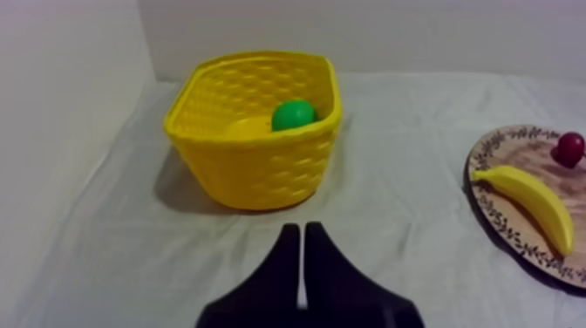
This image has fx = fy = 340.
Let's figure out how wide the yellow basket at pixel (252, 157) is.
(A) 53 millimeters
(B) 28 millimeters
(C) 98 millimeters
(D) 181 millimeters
D
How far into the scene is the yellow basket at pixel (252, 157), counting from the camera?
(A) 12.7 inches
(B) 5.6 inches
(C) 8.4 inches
A
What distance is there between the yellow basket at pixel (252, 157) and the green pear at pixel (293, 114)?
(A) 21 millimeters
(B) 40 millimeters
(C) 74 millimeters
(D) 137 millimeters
D
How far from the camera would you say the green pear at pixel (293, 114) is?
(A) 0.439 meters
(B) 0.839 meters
A
